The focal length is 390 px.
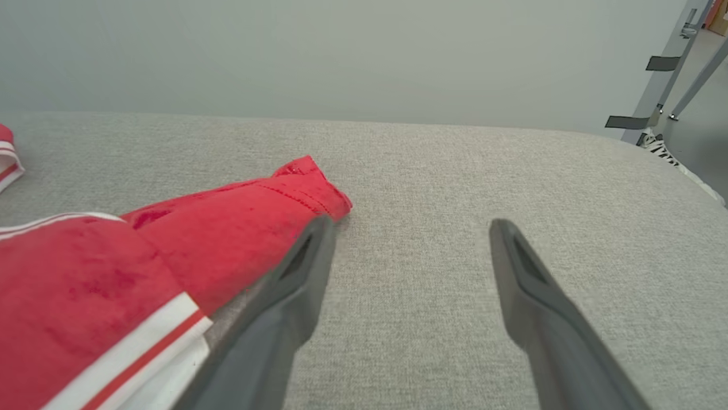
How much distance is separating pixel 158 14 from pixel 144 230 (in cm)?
44.4

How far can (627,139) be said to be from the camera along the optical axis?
1.891ft

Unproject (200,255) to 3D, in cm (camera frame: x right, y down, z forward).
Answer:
(-6.7, 2.1, 16.6)

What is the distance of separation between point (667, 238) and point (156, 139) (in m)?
0.375

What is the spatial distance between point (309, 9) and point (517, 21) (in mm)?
264

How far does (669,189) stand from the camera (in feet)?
0.973

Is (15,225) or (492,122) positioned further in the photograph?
(492,122)

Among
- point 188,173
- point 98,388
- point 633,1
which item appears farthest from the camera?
point 633,1

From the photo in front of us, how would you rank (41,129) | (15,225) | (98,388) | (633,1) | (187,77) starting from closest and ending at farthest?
(98,388) → (15,225) → (41,129) → (633,1) → (187,77)

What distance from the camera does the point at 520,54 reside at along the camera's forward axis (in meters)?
0.500

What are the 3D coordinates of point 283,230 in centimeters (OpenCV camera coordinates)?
(-3.8, 1.2, 19.1)

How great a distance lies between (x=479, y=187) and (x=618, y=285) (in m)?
0.105

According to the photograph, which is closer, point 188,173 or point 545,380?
point 545,380

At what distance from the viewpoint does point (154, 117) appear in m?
0.348

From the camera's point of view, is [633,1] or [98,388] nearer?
[98,388]

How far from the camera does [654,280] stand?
209 millimetres

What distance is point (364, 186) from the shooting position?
265 mm

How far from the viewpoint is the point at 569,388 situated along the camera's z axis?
6.3 centimetres

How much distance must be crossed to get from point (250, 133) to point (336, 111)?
10.15 inches

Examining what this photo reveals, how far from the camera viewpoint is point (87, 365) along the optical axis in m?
0.132

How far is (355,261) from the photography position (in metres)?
0.207

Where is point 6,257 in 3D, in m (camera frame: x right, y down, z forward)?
(-0.128, 0.019, 0.146)

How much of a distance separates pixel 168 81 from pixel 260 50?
0.143 meters
